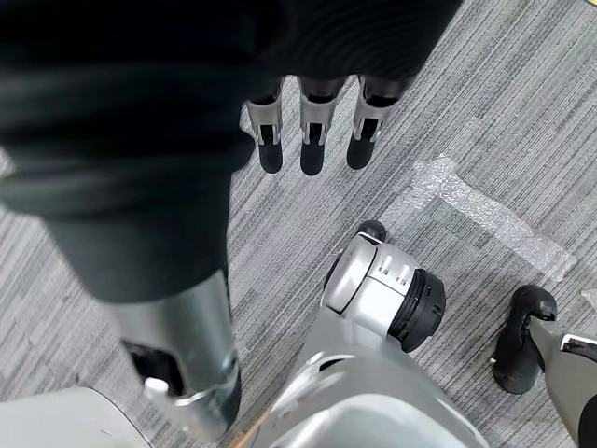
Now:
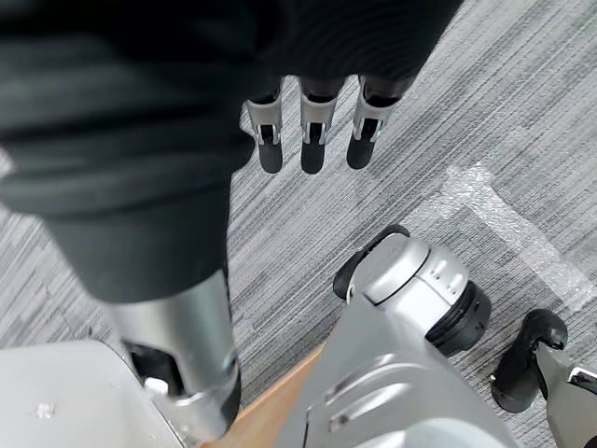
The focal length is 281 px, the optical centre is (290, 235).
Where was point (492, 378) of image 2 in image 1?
[493, 361]
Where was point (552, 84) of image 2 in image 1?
[497, 75]
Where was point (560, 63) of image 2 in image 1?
[500, 56]
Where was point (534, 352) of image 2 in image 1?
[527, 327]
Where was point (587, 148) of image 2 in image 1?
[538, 128]
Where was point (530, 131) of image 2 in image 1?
[483, 119]
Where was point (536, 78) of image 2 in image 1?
[481, 72]
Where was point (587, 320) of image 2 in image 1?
[571, 289]
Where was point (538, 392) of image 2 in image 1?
[538, 367]
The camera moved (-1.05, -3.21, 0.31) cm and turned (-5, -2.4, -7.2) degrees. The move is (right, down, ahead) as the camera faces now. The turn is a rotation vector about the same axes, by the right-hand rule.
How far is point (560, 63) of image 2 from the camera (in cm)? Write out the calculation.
In image 1: (500, 56)
Lens distortion: too large to triangulate
Depth ≈ 50.3 cm
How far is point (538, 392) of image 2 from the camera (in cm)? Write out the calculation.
In image 1: (538, 367)
Lens distortion: small
With the camera's turn undone = (538, 367) rotated by (5, 2.4, 7.2) degrees = (532, 373)
Disparity in y = 373 - 392 = -19 px
Pixels from centre = 373 - 235 = 138 px
Depth = (focal length × move down - pixels from centre × move ahead) / disparity = (281 × (-3.21) - 138 × 0.31) / (-19) = (-902.01 - 42.78) / (-19) = -944.79 / (-19) = 49.7 cm
